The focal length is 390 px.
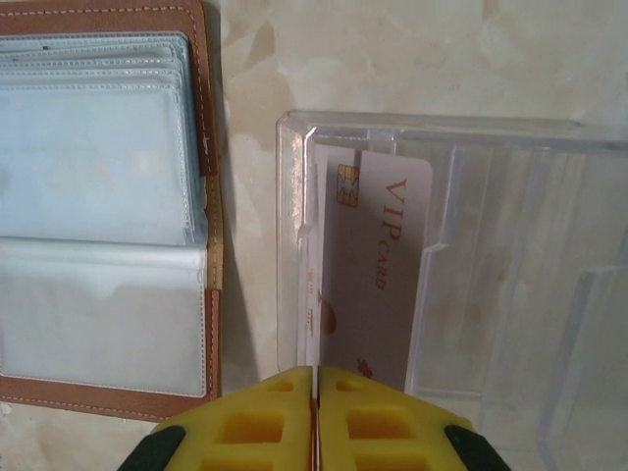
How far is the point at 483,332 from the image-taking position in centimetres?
14.6

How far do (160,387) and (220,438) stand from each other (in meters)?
0.104

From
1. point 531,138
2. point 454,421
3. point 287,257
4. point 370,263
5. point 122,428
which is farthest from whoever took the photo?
point 122,428

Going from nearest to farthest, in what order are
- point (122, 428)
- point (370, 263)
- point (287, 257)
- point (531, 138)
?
point (370, 263), point (531, 138), point (287, 257), point (122, 428)

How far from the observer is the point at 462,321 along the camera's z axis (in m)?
0.146

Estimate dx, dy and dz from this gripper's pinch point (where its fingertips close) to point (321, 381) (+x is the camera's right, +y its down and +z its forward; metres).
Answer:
(0.001, -0.006, -0.013)

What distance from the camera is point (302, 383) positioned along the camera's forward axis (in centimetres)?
8.0

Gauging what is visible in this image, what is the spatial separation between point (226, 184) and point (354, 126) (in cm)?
5.1

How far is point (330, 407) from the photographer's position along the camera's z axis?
0.229 feet

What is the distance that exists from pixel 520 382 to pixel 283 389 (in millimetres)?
115

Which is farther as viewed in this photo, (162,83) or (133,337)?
(133,337)

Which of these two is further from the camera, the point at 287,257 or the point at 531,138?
the point at 287,257

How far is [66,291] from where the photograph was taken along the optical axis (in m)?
0.155

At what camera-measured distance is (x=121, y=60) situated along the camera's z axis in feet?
0.408

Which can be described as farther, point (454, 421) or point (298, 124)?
point (298, 124)

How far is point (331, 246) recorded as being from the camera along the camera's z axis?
10.7cm

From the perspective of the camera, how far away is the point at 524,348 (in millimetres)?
146

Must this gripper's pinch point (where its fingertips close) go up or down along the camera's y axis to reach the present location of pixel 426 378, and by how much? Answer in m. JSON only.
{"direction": "down", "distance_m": 0.021}

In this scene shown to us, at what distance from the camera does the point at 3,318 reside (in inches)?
6.30

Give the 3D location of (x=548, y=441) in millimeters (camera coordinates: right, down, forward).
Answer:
(96, 83, 157)

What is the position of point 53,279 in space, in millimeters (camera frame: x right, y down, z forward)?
(-106, 16, 155)

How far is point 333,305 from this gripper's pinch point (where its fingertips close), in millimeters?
25

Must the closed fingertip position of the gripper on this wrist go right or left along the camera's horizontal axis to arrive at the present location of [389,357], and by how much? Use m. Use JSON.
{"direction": "right", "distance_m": 0.020}

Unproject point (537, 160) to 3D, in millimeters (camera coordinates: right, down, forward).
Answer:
(72, -26, 124)

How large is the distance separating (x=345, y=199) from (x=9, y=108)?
4.79 inches

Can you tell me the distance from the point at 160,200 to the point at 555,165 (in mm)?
132

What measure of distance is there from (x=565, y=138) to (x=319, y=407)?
0.367 feet
